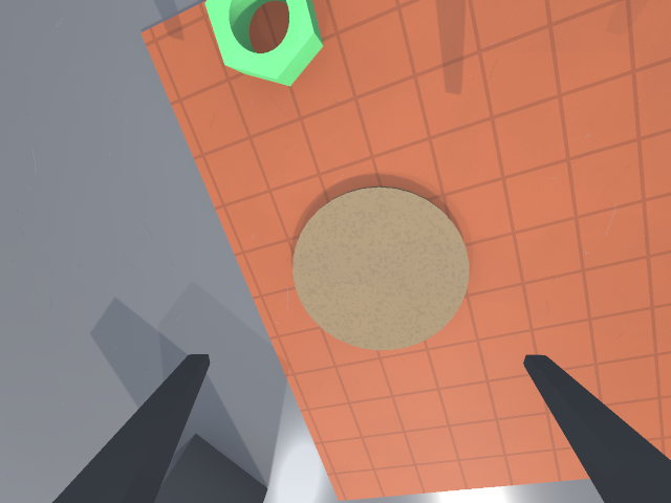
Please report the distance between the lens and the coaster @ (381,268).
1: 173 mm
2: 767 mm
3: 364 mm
1
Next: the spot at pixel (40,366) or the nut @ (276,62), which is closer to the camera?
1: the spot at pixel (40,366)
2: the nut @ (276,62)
2
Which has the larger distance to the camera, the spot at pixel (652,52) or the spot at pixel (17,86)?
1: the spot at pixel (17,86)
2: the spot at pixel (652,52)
1
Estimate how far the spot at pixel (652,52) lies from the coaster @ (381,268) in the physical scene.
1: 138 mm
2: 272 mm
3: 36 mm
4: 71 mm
1
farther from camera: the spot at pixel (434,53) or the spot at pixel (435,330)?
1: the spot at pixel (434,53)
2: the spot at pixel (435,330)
2
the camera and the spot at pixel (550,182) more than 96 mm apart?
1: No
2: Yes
2
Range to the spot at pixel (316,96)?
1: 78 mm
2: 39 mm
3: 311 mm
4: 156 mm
4
